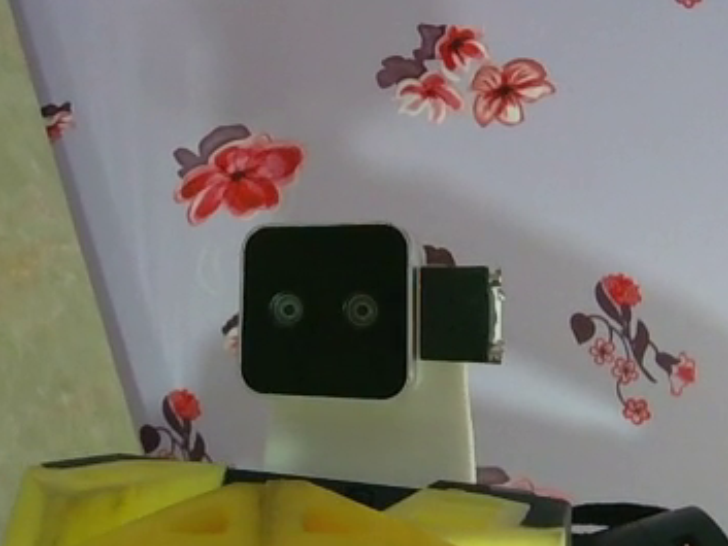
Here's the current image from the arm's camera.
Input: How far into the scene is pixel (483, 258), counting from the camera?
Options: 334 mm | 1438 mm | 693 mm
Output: 693 mm
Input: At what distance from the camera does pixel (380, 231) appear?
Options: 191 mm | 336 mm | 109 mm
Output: 191 mm
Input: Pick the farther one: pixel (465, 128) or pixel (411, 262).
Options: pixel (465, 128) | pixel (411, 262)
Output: pixel (465, 128)
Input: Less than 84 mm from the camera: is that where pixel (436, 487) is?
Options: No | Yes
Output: No
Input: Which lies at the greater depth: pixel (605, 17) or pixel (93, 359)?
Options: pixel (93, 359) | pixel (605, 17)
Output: pixel (605, 17)
